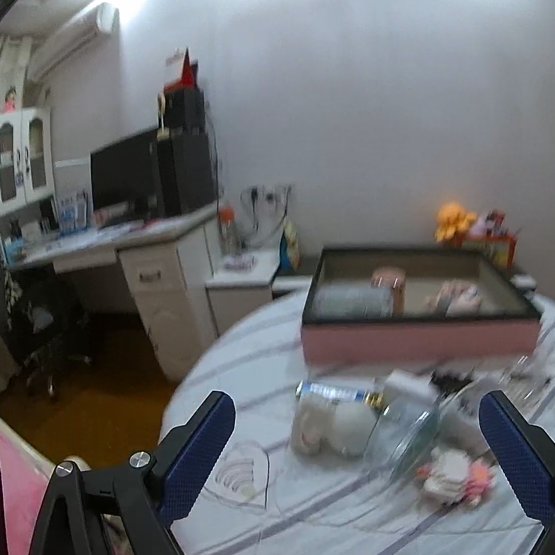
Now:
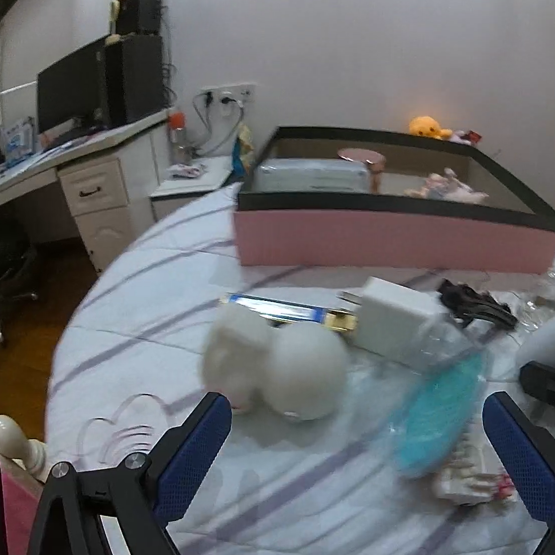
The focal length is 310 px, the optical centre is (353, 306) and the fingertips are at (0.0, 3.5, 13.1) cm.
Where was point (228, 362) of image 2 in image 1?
[309, 421]
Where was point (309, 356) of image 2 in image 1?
[353, 417]
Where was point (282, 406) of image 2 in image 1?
[338, 447]
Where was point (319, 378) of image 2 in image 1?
[360, 431]
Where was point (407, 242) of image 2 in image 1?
[420, 344]
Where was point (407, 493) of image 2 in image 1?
[409, 496]
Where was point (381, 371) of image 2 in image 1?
[397, 427]
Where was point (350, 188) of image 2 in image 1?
[379, 312]
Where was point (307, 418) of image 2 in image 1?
[353, 454]
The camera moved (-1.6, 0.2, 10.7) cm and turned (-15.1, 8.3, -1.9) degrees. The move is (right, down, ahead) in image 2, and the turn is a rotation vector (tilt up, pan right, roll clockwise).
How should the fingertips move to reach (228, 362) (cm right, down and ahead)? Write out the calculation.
Match in image 1: (309, 421)
Lens distortion: too large to triangulate
Depth ~ 11.4 cm
Right of the camera ~ -5.0 cm
Down from the camera ~ 2.2 cm
From the fingertips = (right, down, depth) - fingertips = (-5.0, 2.2, 11.4) - (0.0, 3.5, 13.1) = (-5.0, -1.3, -1.7) cm
Between the fingers? maybe
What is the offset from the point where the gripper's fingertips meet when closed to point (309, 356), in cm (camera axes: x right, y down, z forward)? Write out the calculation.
Match in image 1: (353, 417)
Lens distortion: too large to triangulate
Depth ~ 12.5 cm
Right of the camera = (x - centre x) * depth / focal length = (309 - 353) * 12.5 / 310 = -1.8 cm
Down from the camera = (y - centre y) * depth / focal length = (356 - 306) * 12.5 / 310 = 2.0 cm
From the fingertips = (right, down, depth) - fingertips = (-1.8, 2.0, 12.5) - (0.0, 3.5, 13.1) = (-1.8, -1.5, -0.6) cm
Between the fingers? maybe
